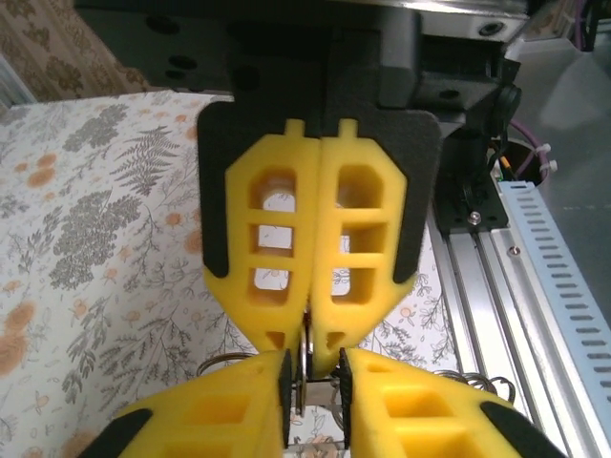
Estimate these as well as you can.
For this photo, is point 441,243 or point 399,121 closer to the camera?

Between point 441,243 and point 399,121, the one that comes first in depth is point 399,121.

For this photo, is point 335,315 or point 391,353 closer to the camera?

Between point 335,315 and point 391,353, the one that comes first in depth is point 335,315.

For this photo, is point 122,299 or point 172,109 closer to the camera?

Between point 122,299 and point 172,109, the one that comes first in depth is point 122,299.

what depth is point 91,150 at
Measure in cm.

Point 91,150 lies at roughly 57.0 centimetres from the camera.

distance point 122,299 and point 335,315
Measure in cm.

Measured in 3D, the distance from point 122,299 to point 335,315 is 36.5 centimetres.

